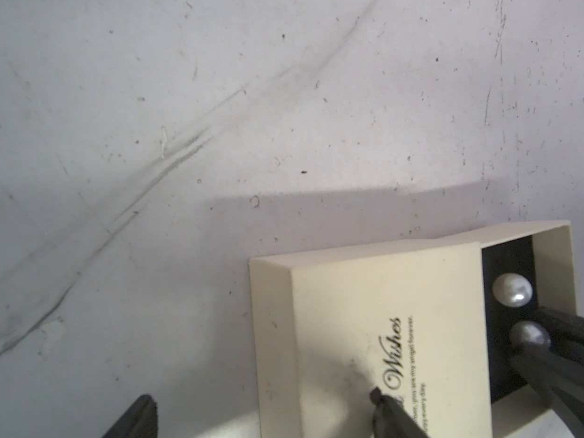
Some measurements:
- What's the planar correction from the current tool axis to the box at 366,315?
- Right: 0.030 m / up: 0.022 m.
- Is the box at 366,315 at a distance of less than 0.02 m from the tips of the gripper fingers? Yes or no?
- No.
